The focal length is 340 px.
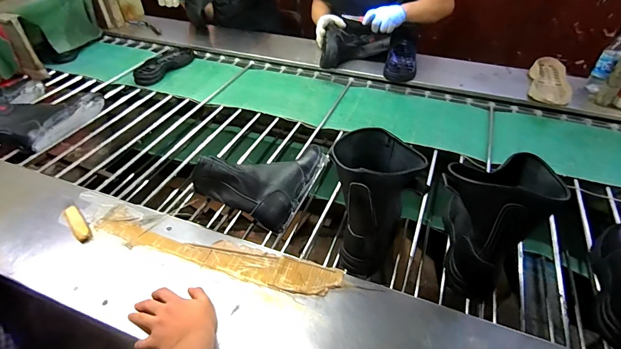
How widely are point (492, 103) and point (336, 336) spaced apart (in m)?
0.968

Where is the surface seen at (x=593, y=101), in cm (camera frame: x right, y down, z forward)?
(92.5, -24.1, 112.5)

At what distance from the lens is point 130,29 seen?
1.593 meters

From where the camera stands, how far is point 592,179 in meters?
0.867

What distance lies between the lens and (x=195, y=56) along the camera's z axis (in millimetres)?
1439

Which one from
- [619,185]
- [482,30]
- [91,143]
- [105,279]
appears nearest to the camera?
[105,279]

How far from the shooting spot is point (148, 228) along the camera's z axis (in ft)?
2.419

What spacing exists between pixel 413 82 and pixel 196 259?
3.185 ft

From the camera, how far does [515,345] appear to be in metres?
0.566

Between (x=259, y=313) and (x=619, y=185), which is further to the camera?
(x=619, y=185)

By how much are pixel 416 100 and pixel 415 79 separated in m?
0.105

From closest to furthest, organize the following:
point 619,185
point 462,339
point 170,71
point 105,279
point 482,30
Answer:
point 462,339, point 105,279, point 619,185, point 170,71, point 482,30

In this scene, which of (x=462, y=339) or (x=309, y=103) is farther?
(x=309, y=103)

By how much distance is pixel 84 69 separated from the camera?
137.8cm

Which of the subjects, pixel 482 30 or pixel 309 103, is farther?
pixel 482 30

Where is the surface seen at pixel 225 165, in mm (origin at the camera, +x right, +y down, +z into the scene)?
(-182, -18, 739)

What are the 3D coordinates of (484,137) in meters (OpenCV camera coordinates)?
(0.524, -0.111, 1.032)

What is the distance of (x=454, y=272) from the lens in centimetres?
67.0

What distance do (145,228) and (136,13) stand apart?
145.6 centimetres

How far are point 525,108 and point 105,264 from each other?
1280mm

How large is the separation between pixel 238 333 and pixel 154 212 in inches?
14.22

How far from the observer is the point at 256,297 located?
2.017 ft

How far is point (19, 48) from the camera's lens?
1225mm
